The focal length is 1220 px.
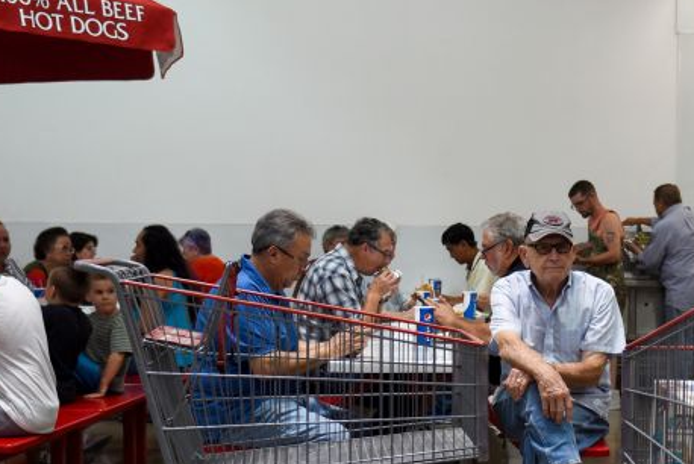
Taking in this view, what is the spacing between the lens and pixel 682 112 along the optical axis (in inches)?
409

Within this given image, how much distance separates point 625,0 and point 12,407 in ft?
23.7

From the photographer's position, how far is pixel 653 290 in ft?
32.0

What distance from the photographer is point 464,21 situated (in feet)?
35.7

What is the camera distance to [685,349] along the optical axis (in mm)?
3449

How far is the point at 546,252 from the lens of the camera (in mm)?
4638

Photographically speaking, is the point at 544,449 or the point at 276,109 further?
the point at 276,109

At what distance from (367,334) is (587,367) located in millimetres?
1003

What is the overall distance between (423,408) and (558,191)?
22.5 feet

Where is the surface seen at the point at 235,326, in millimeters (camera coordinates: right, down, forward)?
(-359, 314, 4095)

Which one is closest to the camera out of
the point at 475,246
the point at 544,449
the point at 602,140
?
the point at 544,449

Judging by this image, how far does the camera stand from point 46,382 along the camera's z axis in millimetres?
5261

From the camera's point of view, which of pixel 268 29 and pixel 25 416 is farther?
pixel 268 29

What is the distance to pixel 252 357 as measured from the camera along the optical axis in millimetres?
4037

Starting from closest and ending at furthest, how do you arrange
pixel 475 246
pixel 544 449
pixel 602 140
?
pixel 544 449
pixel 475 246
pixel 602 140

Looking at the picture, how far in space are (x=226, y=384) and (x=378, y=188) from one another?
7.04 metres

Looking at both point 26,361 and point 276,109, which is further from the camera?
point 276,109

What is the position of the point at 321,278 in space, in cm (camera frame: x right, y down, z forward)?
(-11, 22, 591)

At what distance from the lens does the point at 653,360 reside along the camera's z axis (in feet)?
11.9

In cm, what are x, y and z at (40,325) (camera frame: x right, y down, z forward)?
(-125, 39, 526)

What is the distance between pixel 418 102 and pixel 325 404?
694 centimetres

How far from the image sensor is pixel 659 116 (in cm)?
1062

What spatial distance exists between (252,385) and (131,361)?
3301mm
